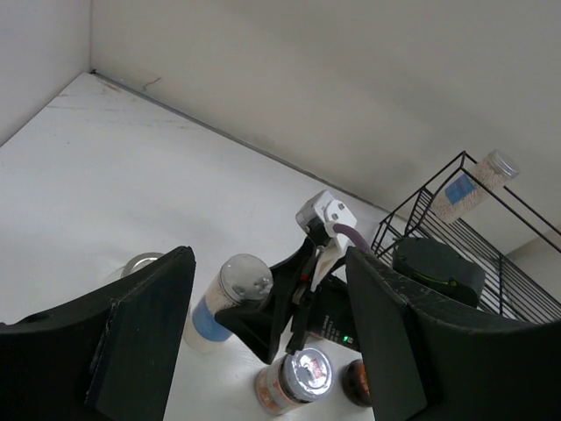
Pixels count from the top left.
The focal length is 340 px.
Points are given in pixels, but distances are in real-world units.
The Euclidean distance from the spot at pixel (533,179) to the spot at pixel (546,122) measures 15.8 centimetres.
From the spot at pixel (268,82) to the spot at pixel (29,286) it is 50.3 centimetres.
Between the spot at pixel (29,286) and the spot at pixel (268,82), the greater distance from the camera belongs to the spot at pixel (268,82).
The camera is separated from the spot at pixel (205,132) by 69.7 centimetres.
